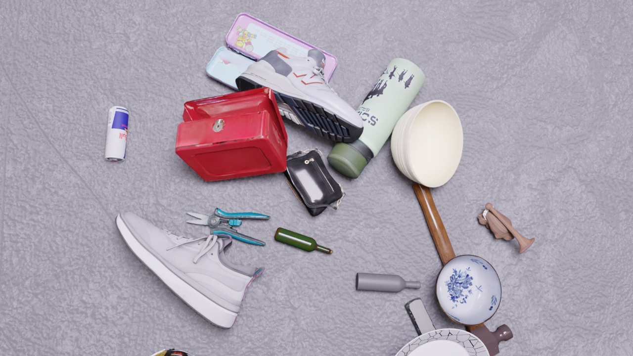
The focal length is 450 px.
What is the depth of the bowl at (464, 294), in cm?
76.4
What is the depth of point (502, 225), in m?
0.794
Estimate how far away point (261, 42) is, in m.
0.831
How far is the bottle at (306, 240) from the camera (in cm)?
79.9
